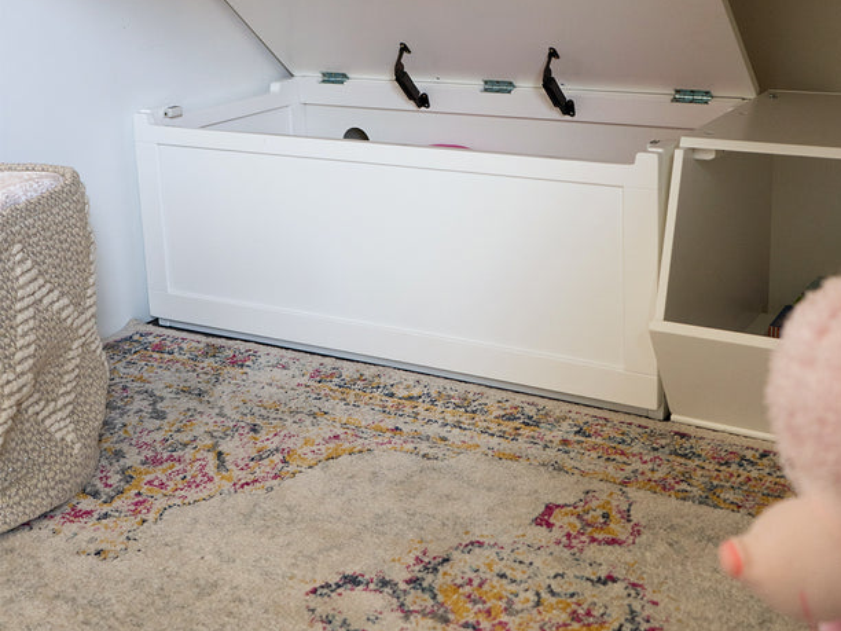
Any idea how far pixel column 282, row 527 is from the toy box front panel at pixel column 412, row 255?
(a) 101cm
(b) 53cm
b
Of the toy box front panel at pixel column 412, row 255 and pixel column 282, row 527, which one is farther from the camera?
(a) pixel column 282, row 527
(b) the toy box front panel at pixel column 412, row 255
b
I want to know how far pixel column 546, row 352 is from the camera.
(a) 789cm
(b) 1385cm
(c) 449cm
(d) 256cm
d
